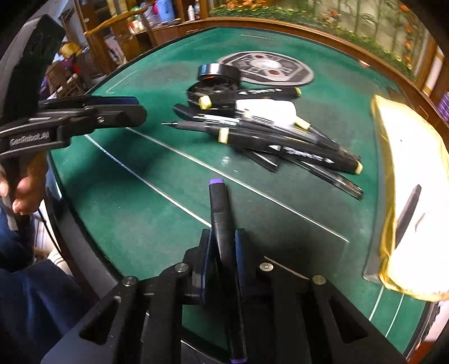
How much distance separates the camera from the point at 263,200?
5.61 inches

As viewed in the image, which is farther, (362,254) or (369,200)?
(369,200)

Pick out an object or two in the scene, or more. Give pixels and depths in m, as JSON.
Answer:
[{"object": "purple-capped marker", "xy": [220, 212], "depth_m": 0.125}, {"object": "green table", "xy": [140, 217], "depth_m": 0.143}]

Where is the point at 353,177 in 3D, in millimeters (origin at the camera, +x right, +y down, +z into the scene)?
(138, -12, 145)

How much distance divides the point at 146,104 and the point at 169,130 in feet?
0.30

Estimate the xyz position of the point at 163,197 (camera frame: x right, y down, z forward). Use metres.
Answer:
(-0.055, 0.008, 0.151)

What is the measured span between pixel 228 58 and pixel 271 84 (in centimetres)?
14.4

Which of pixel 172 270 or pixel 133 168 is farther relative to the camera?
pixel 133 168

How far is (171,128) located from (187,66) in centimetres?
21.2

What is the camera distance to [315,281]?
6.2 centimetres

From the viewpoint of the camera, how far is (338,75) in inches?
10.19

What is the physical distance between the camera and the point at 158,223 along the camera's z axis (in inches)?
5.51

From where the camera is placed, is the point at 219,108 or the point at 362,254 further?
the point at 219,108

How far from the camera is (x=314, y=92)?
0.22 meters

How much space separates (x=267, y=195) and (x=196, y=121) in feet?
0.31

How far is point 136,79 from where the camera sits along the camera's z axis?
291mm

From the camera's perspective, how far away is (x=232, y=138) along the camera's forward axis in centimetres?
14.0

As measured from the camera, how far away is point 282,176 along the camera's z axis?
0.15 metres
